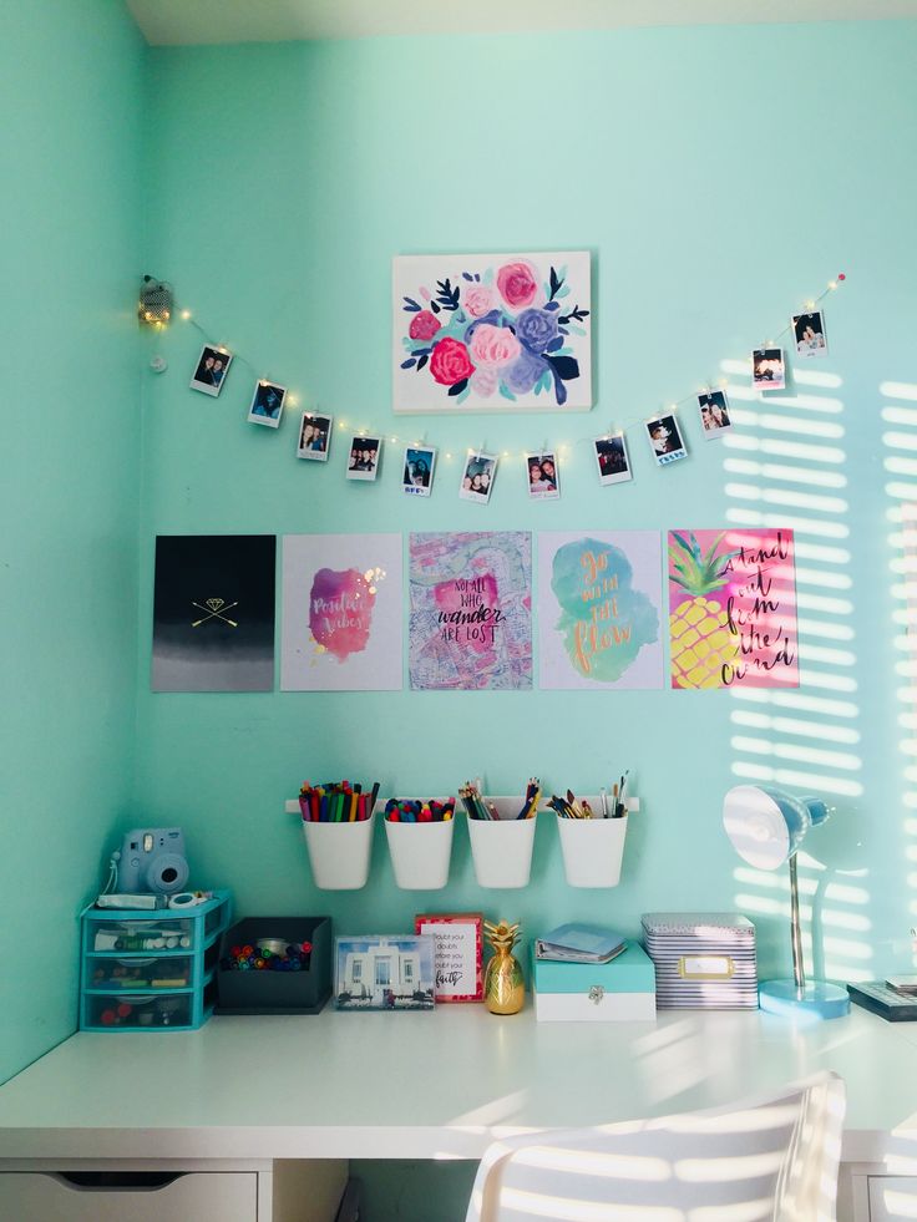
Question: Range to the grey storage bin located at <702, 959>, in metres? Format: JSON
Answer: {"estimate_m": 2.04}

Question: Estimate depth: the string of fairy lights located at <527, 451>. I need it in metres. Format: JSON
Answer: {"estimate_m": 2.24}

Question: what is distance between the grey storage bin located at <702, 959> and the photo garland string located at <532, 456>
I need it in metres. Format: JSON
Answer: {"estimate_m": 0.90}

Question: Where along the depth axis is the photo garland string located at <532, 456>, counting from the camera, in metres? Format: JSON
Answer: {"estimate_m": 2.22}

